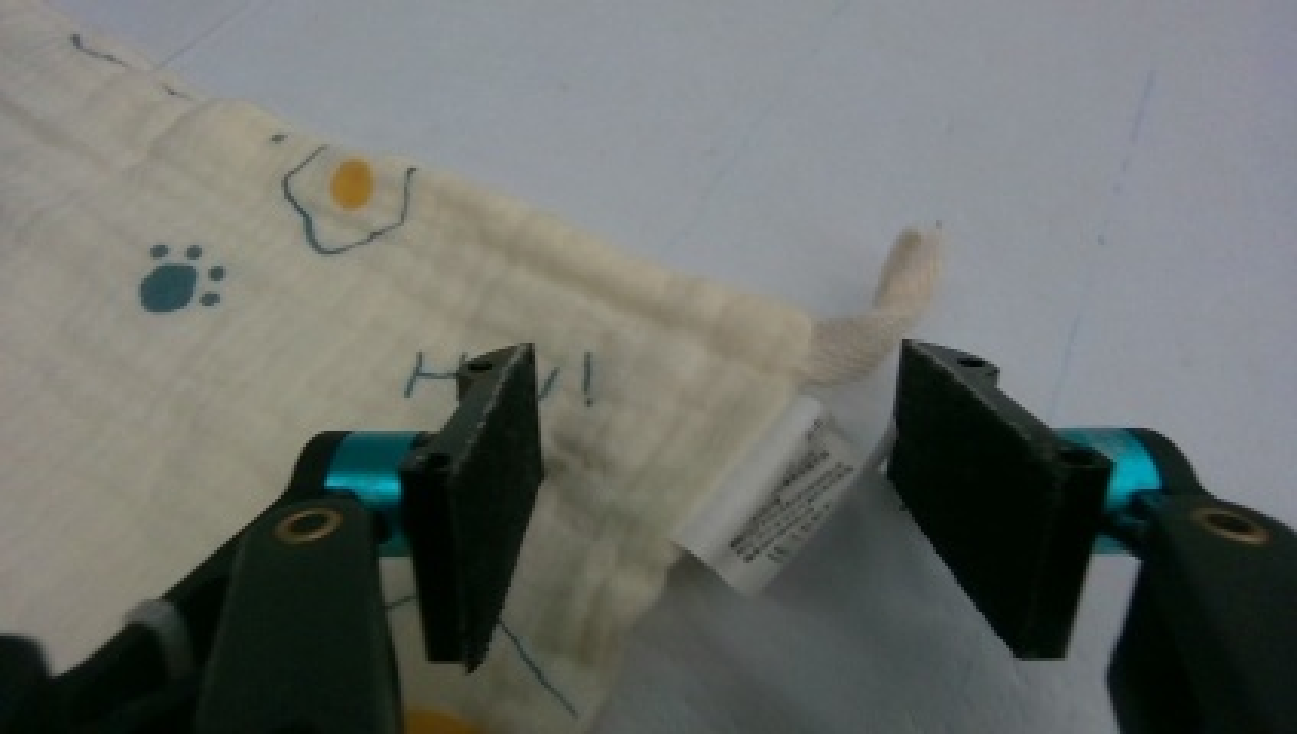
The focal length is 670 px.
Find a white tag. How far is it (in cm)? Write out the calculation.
Position in the image: (760, 518)
Edges: (714, 567), (834, 433)
Apparent size = sqrt((834 - 714)**2 + (567 - 433)**2) = 180 px
Physical size ~ 2.8 cm
Depth = focal length * physical size / apparent size = 670 * 2.8 / 180 = 10.4 cm
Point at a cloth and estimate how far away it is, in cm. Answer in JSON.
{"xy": [258, 276], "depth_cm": 12.7}
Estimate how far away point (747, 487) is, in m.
0.10
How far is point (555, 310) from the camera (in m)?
0.12
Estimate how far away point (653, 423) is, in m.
0.11
